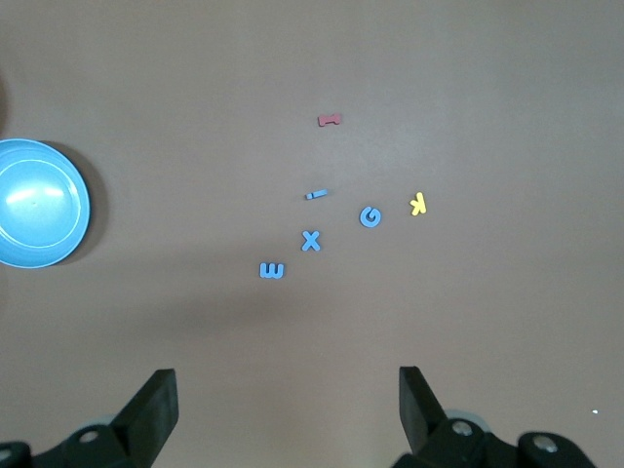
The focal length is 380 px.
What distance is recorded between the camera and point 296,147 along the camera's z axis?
0.588m

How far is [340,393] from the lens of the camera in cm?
63.6

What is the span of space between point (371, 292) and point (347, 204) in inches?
5.83

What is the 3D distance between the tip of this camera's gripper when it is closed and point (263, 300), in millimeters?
463

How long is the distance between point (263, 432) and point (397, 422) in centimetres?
23.0

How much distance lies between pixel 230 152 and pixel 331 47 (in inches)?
8.75

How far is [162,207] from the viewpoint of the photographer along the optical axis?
600 millimetres

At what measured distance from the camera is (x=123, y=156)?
59.0 centimetres

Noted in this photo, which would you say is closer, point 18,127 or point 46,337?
point 18,127

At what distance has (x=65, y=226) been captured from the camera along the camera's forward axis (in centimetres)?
59.6

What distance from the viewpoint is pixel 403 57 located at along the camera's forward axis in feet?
1.869

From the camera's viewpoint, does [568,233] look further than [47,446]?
No

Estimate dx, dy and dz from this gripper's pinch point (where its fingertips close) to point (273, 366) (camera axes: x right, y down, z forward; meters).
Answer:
(-0.058, 0.159, 0.467)

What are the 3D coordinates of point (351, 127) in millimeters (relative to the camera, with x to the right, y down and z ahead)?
(57, -168, 584)

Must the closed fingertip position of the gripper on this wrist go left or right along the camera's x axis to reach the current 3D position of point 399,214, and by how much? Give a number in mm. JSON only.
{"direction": "right", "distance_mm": 146}

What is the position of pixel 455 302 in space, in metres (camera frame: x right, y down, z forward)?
(0.232, 0.110, 0.617)

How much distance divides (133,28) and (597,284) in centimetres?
83.7

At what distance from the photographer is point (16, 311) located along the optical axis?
62.0 centimetres

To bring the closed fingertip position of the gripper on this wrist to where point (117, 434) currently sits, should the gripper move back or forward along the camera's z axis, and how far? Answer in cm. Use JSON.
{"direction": "back", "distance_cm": 5.4}

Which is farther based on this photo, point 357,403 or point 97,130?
point 357,403

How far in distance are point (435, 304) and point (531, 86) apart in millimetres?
371

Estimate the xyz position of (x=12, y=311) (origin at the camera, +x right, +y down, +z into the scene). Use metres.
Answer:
(-0.502, 0.126, 0.620)

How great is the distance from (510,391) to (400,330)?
221mm

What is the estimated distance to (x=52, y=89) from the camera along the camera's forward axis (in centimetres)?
57.6

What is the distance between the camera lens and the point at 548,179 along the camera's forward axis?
59.2 cm
